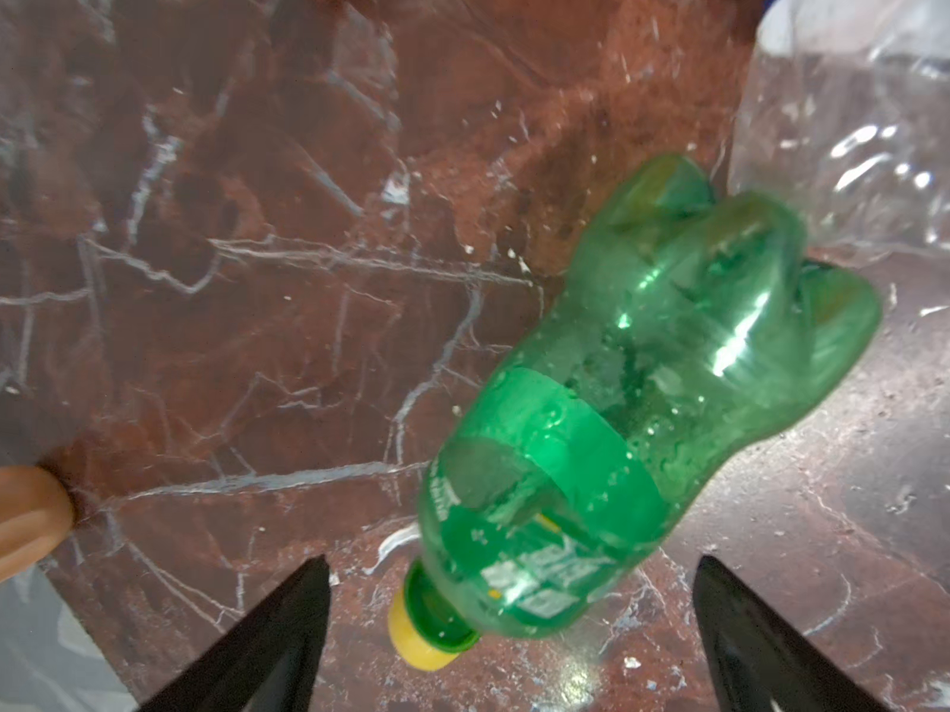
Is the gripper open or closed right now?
The gripper is open, with its two dark fingers spread apart.
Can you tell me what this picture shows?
A green plastic bottle with a yellow cap lies on a reddish-brown, white-veined marble-like surface, with a gripper's two dark fingers at the bottom edge and a clear plastic object at the upper right.
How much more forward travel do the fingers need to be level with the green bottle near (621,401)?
about 0.7 centimeters
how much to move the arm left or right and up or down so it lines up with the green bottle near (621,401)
right: 2.3 centimeters and up: 4.4 centimeters
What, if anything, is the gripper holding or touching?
Nothing, as far as can be seen
